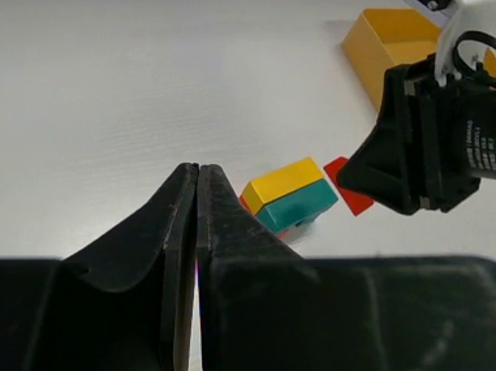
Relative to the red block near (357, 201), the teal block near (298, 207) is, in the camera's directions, 1.7 inches left, 0.5 inches down and 1.5 inches forward.
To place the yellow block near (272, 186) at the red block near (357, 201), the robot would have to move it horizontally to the right in the image.
